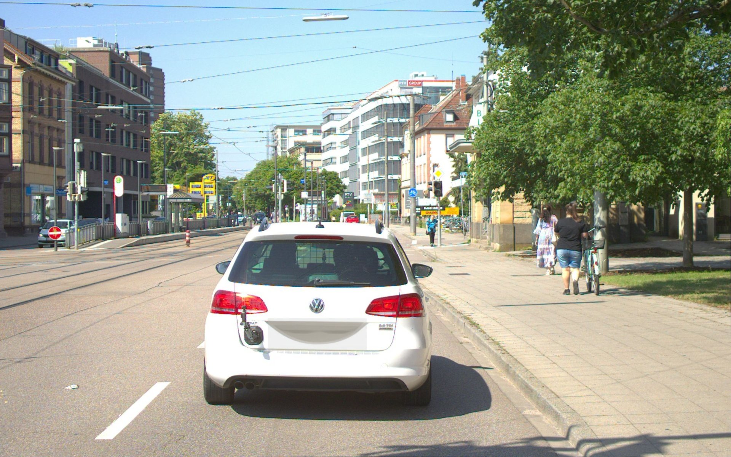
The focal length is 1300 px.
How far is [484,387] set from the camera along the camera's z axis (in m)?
11.4

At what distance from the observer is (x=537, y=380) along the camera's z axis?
36.6ft

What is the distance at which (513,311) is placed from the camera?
18470 millimetres

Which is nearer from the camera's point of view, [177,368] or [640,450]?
[640,450]

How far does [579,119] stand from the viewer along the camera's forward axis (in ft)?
101

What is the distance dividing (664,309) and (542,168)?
25.4 m

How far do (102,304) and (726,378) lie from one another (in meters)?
13.6

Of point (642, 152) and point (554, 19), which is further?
point (642, 152)

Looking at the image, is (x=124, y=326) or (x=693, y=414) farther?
(x=124, y=326)

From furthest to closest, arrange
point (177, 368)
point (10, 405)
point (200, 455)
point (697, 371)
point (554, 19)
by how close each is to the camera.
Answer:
point (554, 19) > point (177, 368) > point (697, 371) > point (10, 405) > point (200, 455)

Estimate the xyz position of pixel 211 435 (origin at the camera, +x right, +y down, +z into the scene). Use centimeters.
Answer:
(-103, 143, 884)

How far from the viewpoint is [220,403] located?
9.67 m

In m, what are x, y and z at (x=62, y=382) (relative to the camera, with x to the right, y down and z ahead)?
(-2.70, 1.41, 11.74)

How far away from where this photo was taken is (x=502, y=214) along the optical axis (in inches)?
2066

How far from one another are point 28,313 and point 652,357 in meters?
11.4

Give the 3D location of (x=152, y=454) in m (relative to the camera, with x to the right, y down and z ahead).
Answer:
(-1.38, 1.50, 8.55)

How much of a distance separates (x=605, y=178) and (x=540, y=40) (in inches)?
397

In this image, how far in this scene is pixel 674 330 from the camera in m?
14.6

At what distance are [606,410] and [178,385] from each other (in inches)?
151

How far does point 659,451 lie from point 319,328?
96.1 inches

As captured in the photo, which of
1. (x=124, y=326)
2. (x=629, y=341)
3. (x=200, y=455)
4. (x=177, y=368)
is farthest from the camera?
(x=124, y=326)

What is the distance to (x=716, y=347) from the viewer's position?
12.7 meters

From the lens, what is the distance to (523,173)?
142 ft
